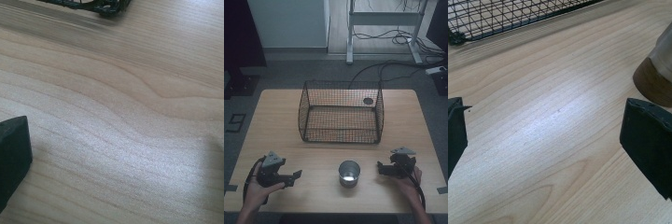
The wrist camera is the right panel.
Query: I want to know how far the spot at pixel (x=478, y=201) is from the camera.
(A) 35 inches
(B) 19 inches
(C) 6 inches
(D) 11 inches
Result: C
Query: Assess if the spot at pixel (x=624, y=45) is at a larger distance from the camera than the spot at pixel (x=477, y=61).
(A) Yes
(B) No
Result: A
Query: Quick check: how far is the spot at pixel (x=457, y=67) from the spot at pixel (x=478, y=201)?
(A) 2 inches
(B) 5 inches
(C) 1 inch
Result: B
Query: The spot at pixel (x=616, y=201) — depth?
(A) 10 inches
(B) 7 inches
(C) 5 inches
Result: B
